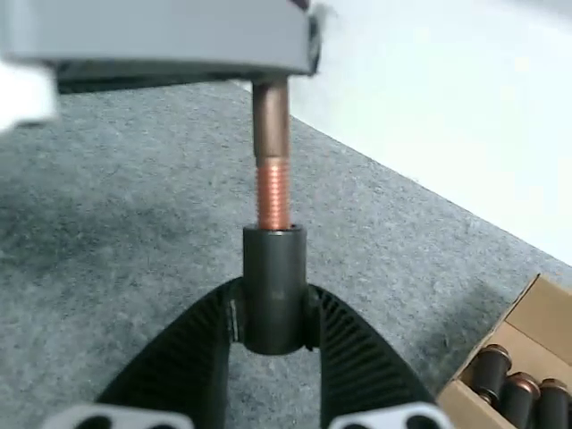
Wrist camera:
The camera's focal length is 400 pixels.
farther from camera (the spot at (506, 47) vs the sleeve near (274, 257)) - The spot at (506, 47)
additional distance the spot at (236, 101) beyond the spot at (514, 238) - 5.1in
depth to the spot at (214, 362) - 3.6in
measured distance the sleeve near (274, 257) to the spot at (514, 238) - 15.6in
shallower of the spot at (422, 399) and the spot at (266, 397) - The spot at (422, 399)
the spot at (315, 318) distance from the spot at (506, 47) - 15.2in
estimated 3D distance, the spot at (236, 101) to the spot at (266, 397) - 17.0in
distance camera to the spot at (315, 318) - 4.6in
